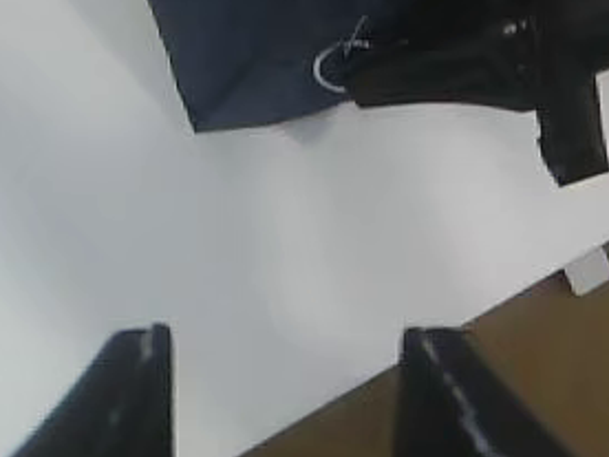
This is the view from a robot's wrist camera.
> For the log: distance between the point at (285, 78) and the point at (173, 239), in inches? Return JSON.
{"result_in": 4.1}
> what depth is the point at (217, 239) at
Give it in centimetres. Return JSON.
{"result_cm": 49.1}
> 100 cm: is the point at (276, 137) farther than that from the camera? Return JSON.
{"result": false}
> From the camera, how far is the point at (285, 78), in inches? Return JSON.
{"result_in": 16.5}
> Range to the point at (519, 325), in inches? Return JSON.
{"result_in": 54.8}
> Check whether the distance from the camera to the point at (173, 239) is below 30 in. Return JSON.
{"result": true}
